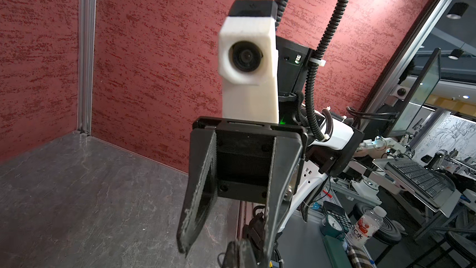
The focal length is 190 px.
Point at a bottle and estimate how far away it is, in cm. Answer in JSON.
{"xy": [367, 225], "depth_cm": 73.5}
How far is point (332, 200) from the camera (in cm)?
108.2
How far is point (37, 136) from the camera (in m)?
0.624
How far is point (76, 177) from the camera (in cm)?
58.1
